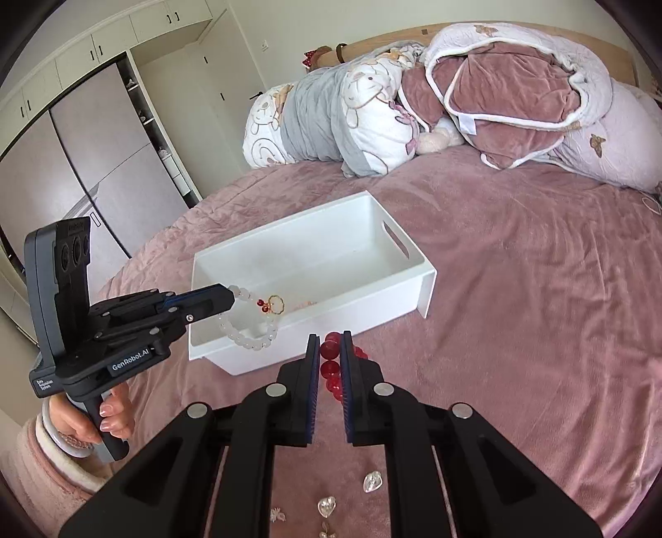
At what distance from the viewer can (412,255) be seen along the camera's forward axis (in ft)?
1.00

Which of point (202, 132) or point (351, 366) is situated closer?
point (351, 366)

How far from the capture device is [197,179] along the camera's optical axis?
7.690 ft

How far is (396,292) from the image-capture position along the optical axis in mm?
286

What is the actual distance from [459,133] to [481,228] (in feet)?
1.47

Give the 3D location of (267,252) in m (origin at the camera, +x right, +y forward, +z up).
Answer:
(-0.098, 0.388, 0.036)

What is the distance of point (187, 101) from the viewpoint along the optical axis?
192.8 cm

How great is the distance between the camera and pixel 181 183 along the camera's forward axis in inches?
74.89

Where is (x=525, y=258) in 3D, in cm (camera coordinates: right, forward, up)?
(33.5, 34.3, 2.9)

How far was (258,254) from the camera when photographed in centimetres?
38.5

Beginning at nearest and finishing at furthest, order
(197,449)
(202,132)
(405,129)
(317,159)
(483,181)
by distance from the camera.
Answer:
1. (197,449)
2. (483,181)
3. (405,129)
4. (317,159)
5. (202,132)

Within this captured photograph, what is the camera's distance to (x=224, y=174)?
8.476ft

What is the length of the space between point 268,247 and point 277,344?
15.9 cm

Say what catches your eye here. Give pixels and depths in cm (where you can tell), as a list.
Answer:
- bin [426,286]: 28.9 cm
- pink blanket [517,332]: 26.3 cm
- red bead bracelet [331,369]
- white bracelet [248,323]

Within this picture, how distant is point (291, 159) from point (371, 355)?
1025 millimetres

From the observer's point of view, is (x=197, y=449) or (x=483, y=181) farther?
(x=483, y=181)

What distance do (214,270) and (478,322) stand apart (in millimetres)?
396

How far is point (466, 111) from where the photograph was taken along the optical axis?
0.52 m
